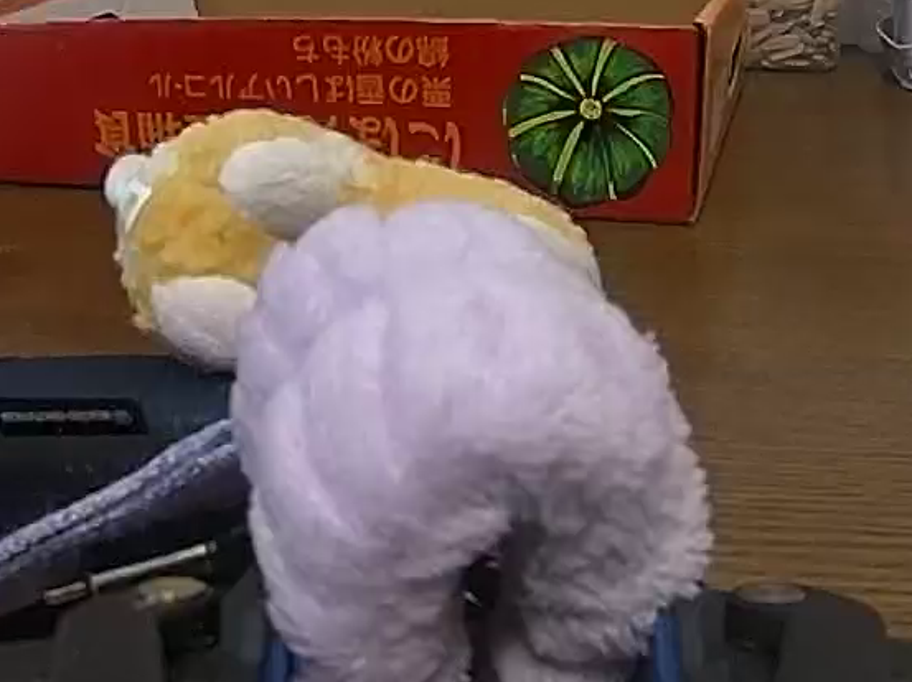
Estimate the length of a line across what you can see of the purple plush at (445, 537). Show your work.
Physical size ≈ 4.1 cm
Endpoints: (256, 541), (707, 532)
Size in the image = sqrt((707 - 256)^2 + (541 - 532)^2) = 451 px
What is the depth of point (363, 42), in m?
0.43
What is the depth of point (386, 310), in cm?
10.3
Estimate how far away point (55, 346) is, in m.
0.35
